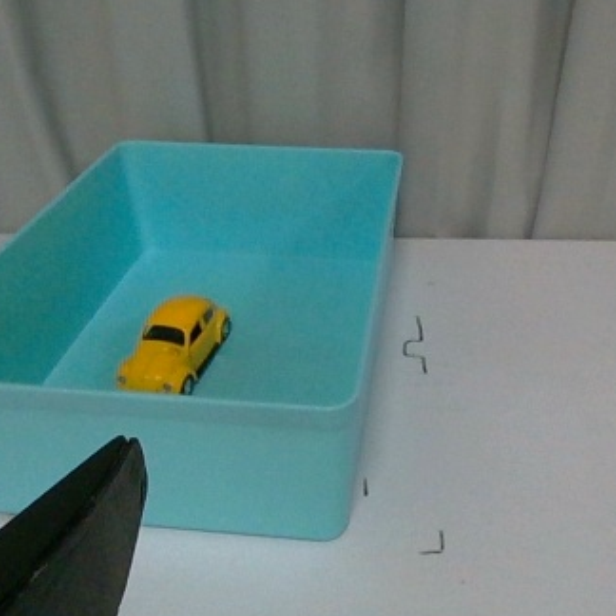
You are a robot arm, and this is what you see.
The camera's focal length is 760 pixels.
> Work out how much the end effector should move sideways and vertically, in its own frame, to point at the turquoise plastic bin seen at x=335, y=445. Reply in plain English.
To center the turquoise plastic bin seen at x=335, y=445 on the tool axis, the gripper moves 2.5 cm to the left and 17.7 cm down.
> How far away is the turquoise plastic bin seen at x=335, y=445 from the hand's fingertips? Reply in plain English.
About 26.5 cm from the turquoise plastic bin seen at x=335, y=445.
